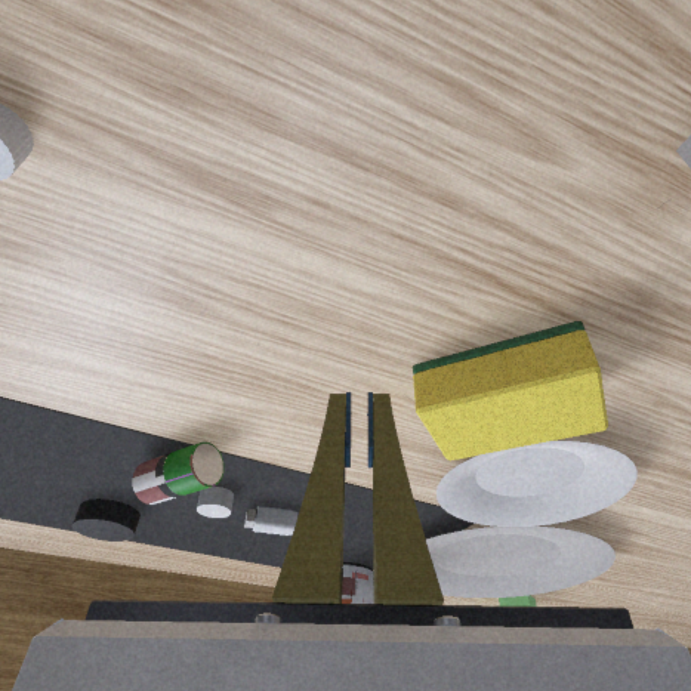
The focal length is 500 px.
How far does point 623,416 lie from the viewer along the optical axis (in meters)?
0.332

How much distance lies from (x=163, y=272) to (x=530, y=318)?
191mm

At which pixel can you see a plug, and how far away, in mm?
(271, 520), 444 mm

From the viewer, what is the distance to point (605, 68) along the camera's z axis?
174 millimetres

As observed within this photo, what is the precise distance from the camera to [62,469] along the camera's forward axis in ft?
1.344

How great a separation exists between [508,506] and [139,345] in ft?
1.052

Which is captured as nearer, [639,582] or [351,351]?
[351,351]

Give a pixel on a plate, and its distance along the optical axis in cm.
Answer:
[536,484], 40.1 cm

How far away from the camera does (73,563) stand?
0.808 m

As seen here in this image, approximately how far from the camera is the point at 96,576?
2.656 feet

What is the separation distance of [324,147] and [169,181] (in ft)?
0.221

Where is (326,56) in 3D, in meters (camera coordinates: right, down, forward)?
(-0.006, -0.099, 0.175)

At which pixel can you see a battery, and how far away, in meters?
[178, 474], 0.351 meters

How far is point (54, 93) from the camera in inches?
7.38

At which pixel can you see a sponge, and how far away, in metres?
[512,392], 0.258 metres

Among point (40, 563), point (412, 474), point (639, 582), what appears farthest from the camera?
point (40, 563)

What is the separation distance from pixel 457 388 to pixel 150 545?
1.411ft

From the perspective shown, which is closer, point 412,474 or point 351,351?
point 351,351

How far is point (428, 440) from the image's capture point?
1.187 feet

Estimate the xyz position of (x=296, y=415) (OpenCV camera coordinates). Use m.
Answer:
(-0.033, 0.048, 0.342)

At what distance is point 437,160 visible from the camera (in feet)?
0.661
